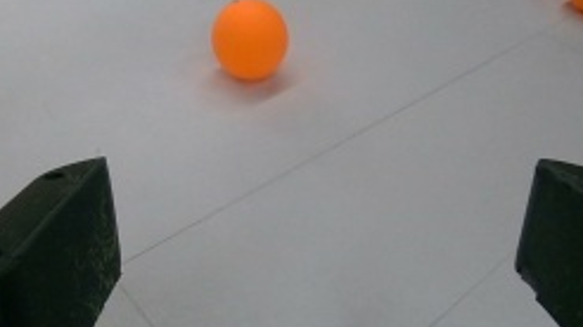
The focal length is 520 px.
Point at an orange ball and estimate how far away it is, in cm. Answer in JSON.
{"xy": [250, 36], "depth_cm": 25.2}
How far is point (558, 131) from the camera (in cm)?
26.2
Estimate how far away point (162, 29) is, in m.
0.311
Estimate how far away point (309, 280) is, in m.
0.191
